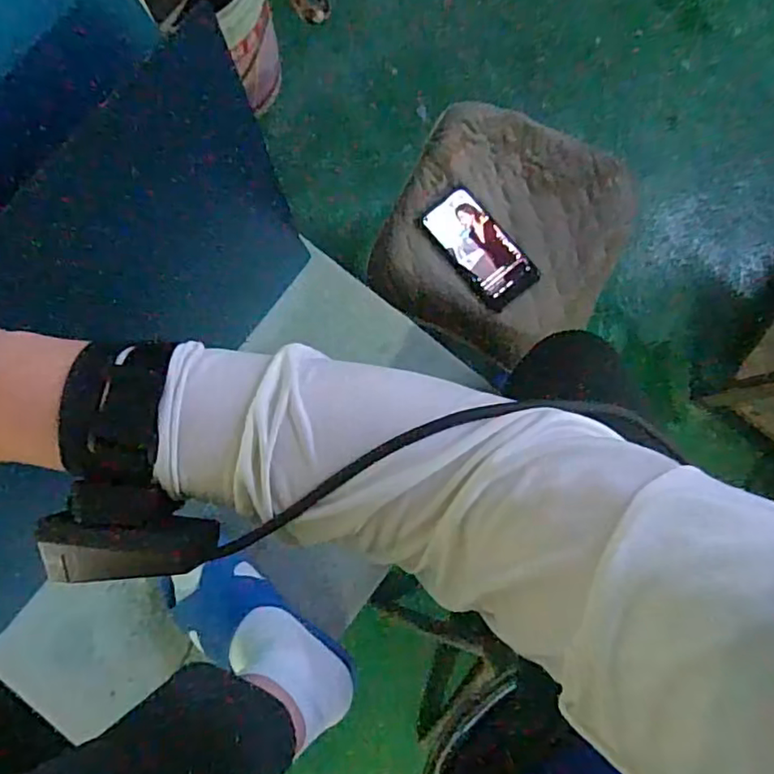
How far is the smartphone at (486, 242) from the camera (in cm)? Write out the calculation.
Edges: (436, 202), (518, 295)
Real size across the view: about 16.5 cm
Size in the image = sqrt((518 - 436)^2 + (295 - 202)^2) = 124 px
Focal length: about 600 px
Depth = focal length * real size / size in the image = 600 * 16.5 / 124 = 79.8 cm
